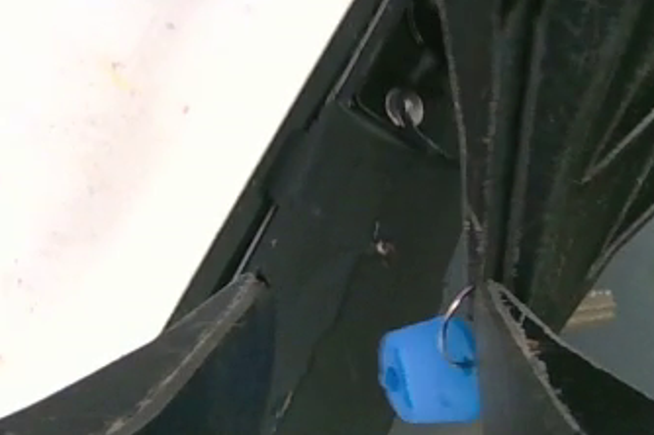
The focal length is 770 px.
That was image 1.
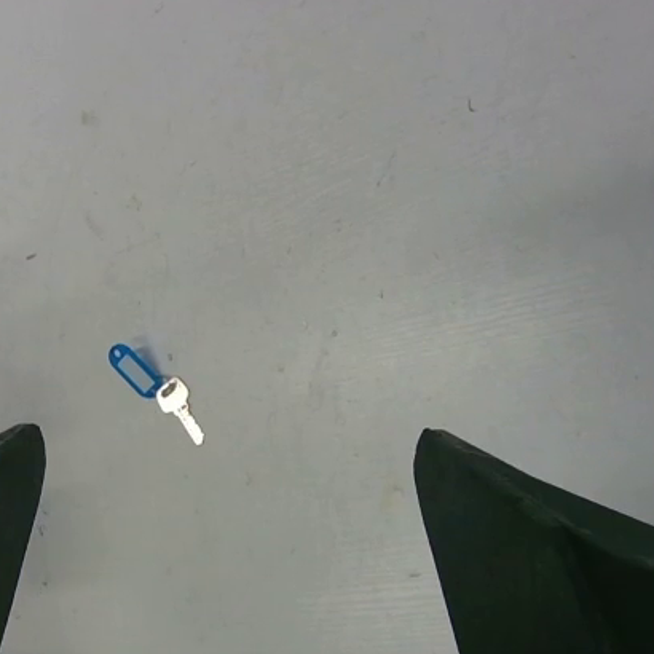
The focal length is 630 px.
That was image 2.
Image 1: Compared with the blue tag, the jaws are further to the left in the image.
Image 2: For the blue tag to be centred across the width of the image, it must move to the right.
